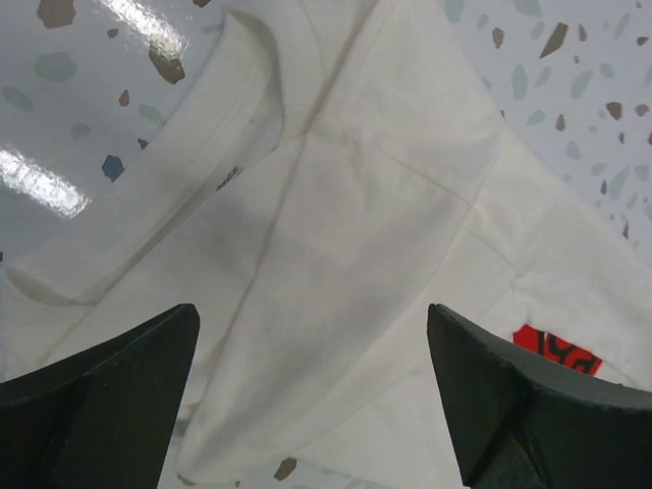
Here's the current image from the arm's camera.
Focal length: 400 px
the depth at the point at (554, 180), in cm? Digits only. 27.9
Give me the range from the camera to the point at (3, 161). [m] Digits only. 0.165
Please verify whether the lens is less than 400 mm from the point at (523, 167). yes
